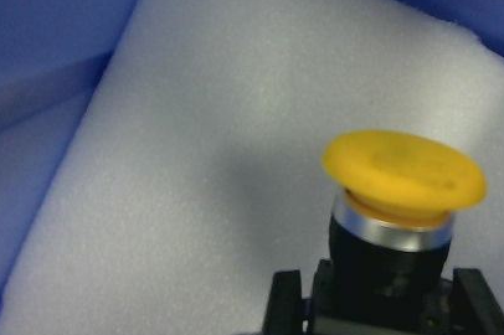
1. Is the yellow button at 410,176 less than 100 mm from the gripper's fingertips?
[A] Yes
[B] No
[A] Yes
